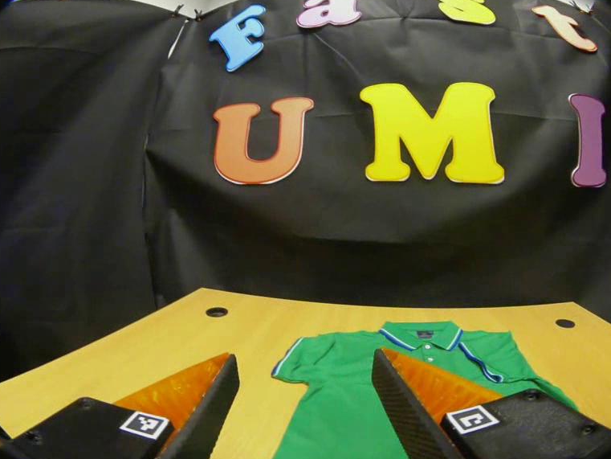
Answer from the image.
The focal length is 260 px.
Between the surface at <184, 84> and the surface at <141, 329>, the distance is 0.835 meters.
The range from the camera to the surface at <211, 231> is 0.723 meters.
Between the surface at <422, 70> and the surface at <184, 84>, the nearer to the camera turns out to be the surface at <422, 70>.
